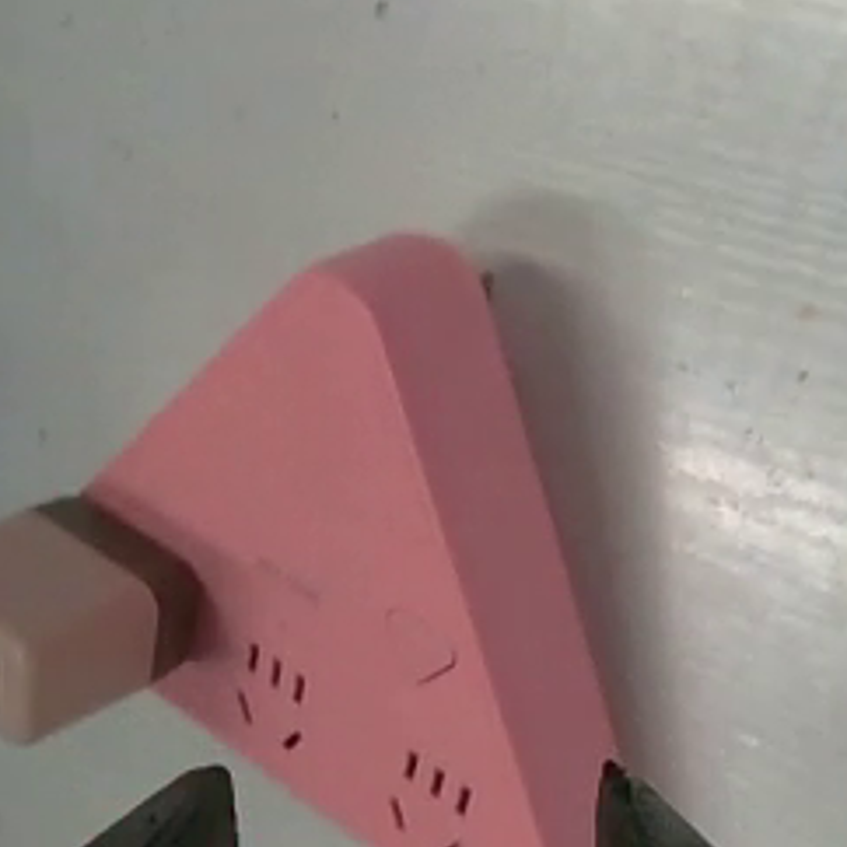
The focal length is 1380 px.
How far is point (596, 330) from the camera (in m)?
0.259
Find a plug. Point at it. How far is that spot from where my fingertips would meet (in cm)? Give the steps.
Where the fingertips would meet: pixel (407, 801), depth ≈ 14.9 cm
Plug: pixel (29, 624), depth ≈ 25.5 cm
Forward = object depth - fingertip depth = 25.5 - 14.9 = 10.6 cm
Right of the fingertips ≈ -7.4 cm
Down from the fingertips ≈ -2.0 cm
Distance = √(forward² + right² + down²) = √(10.6² + (-7.4)² + (-2.0)²) = 13.1 cm
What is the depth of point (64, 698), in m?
0.264
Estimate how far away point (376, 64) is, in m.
0.270
